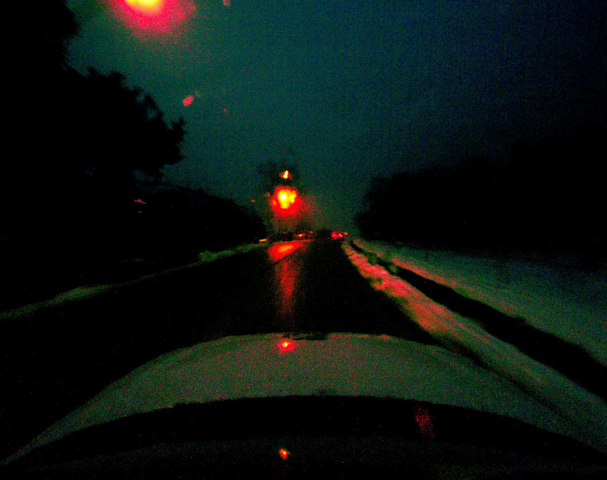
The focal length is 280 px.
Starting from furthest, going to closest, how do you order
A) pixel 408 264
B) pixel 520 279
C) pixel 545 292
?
1. pixel 408 264
2. pixel 520 279
3. pixel 545 292

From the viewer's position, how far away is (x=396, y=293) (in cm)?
599

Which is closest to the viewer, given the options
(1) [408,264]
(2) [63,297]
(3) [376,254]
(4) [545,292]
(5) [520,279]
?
(4) [545,292]

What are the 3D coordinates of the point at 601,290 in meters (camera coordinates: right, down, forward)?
(7.05, 1.17, 6.73)

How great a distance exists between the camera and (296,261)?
13.4 meters

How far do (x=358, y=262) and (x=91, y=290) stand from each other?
8.87m

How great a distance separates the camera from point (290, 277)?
871 cm

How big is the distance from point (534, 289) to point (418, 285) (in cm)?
218

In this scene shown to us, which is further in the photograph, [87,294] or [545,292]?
[87,294]

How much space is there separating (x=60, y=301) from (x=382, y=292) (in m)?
6.89

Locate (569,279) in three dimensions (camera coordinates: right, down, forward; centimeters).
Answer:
(831, 121, 885)

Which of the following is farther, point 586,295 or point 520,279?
point 520,279

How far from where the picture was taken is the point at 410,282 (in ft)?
22.7

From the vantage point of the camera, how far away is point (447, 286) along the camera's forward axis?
6.58m

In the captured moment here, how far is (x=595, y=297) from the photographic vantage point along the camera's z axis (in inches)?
215

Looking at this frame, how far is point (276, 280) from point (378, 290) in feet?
9.83

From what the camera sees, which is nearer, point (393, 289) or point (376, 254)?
point (393, 289)

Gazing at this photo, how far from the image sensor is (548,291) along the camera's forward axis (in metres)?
5.62

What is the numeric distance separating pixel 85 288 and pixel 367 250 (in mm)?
14933

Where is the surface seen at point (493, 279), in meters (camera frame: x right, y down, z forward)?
(4.52, 0.93, 6.74)

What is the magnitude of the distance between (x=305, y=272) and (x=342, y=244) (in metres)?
15.4

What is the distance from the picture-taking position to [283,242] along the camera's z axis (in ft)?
122

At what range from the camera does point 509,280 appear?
261 inches
